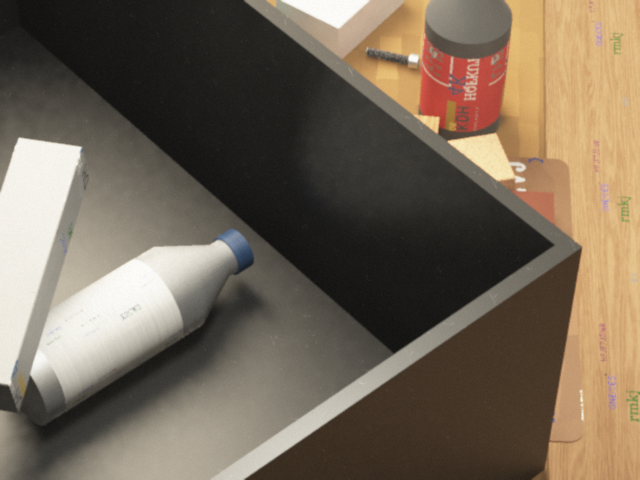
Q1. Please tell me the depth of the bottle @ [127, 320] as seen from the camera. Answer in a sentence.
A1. The range from the camera to the bottle @ [127, 320] is 1.30 m.

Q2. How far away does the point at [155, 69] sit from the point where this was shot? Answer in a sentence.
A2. The distance between the lens and the point at [155, 69] is 1.43 m.

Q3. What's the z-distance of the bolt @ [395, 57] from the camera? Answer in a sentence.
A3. As far as I can tell, the bolt @ [395, 57] is 1.56 m from the camera.

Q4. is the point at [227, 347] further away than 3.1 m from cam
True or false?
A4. false

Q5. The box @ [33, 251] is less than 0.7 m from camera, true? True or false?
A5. false

